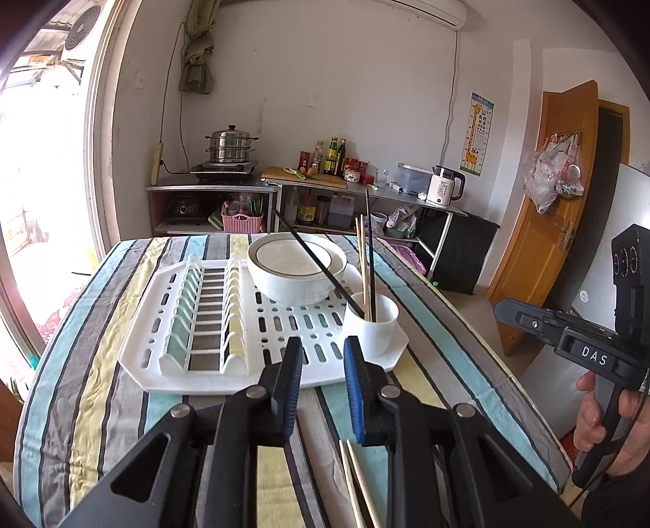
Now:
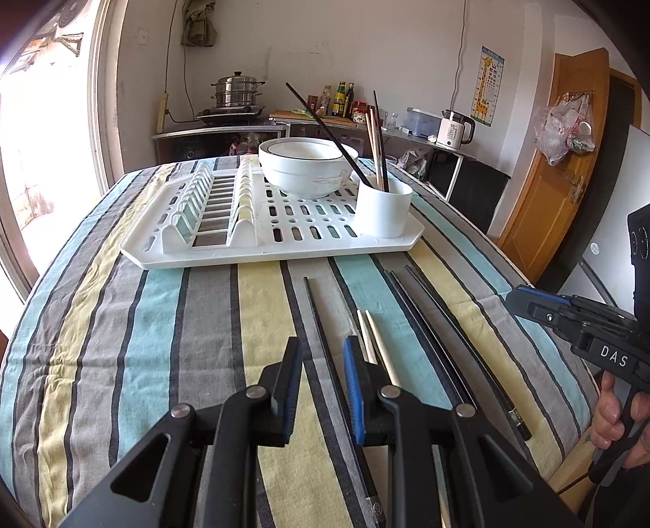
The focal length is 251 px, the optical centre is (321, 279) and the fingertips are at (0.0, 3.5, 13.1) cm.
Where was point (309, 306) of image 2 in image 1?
[298, 438]
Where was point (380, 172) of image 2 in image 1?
[368, 291]
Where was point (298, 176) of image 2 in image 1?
[286, 292]
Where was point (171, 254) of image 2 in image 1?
[169, 377]
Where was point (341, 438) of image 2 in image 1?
out of view
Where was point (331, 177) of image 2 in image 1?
[319, 291]
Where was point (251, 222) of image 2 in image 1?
[242, 350]
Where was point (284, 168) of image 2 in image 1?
[272, 284]
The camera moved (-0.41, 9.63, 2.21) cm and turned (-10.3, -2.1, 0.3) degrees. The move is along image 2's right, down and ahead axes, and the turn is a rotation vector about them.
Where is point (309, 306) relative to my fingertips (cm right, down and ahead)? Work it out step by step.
Match in image 1: (298, 438)
Lens distortion: too large to triangulate
Depth by eye ≈ 22.1 cm
Right of the camera = (x - centre x) × depth / focal length = (309 - 321) × 22.1 / 251 = -1.1 cm
Down from the camera = (y - centre y) × depth / focal length = (306 - 279) × 22.1 / 251 = 2.4 cm
Offset = (right, down, depth) - fingertips = (-1.1, 2.4, 22.1) - (0.0, 3.5, 13.1) = (-1.1, -1.1, 9.0) cm
Between the fingers? no
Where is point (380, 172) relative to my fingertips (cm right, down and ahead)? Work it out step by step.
Match in image 1: (368, 291)
Lens distortion: too large to triangulate
Depth by eye ≈ 30.5 cm
Right of the camera ≈ 7.9 cm
Down from the camera ≈ -14.2 cm
Offset = (right, down, depth) - fingertips = (7.9, -14.2, 30.5) - (0.0, 3.5, 13.1) = (7.9, -17.7, 17.4) cm
Between the fingers? no
